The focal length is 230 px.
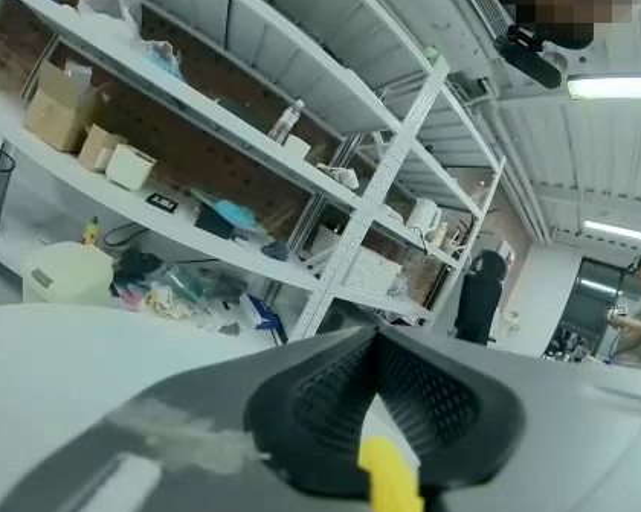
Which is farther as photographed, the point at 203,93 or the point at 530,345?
the point at 530,345

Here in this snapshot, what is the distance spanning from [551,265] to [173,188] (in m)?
5.635

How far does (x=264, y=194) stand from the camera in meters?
1.393

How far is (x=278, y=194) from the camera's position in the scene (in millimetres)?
1421

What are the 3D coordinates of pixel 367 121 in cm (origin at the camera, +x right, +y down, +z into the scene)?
(21.6, -67.4, 100.7)

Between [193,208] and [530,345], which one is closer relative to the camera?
[193,208]

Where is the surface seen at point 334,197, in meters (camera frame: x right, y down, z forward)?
(0.058, -0.251, 0.970)

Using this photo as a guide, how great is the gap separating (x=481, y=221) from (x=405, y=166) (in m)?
0.696

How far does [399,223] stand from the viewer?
1.100 meters

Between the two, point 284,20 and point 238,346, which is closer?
point 284,20

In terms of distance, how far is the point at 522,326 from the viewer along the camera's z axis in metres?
3.343

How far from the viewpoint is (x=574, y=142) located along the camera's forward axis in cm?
128.5

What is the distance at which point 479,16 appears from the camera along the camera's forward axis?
28.60 inches

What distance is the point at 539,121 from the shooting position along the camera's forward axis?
1.407 m

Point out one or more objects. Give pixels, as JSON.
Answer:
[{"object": "white table", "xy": [12, 371]}]

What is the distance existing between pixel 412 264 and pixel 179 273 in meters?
1.869

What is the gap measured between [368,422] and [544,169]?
3.405m

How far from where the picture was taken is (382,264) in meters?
1.163
